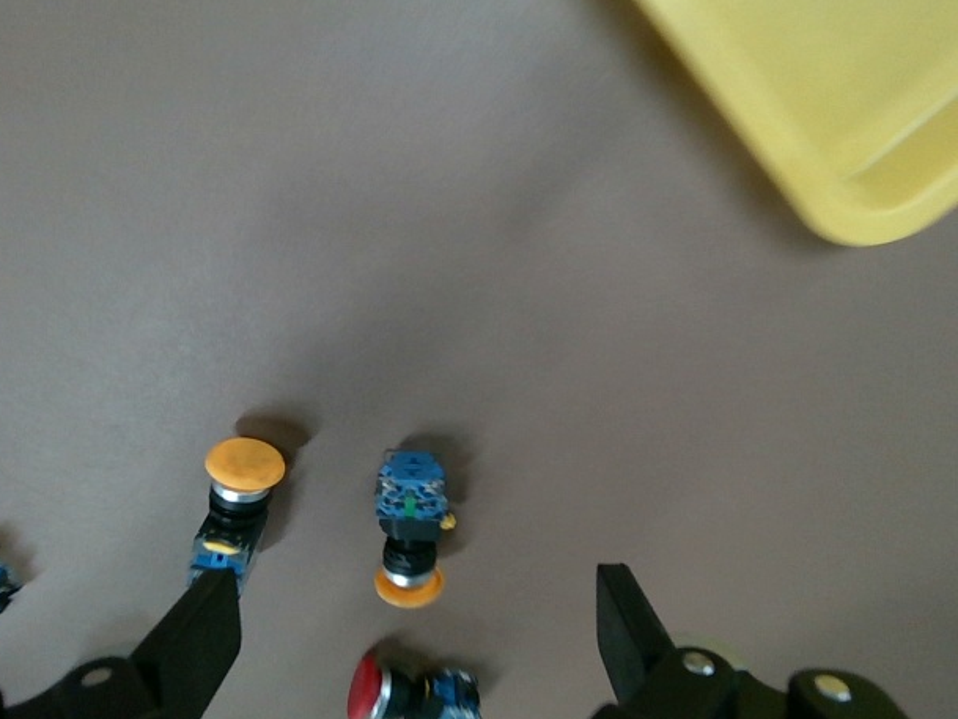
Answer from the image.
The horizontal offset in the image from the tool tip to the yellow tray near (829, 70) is 6.6 in to the right.
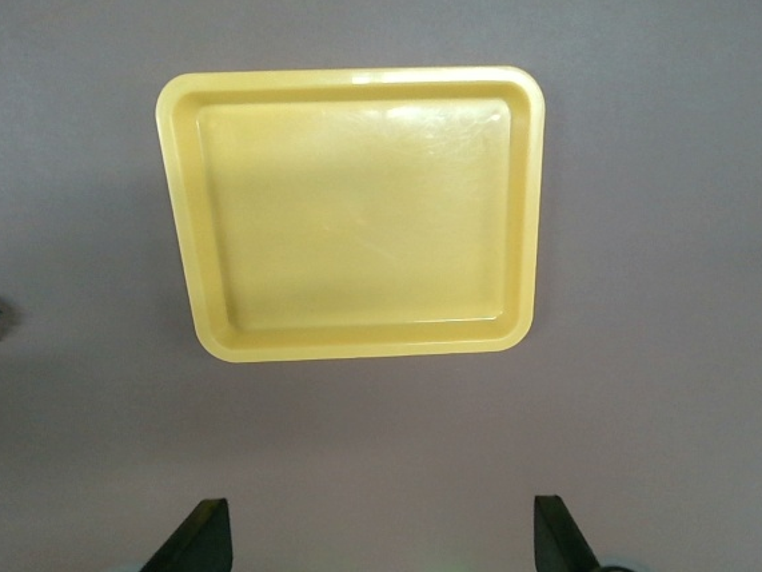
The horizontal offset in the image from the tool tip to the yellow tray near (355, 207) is 1.7 in to the left.
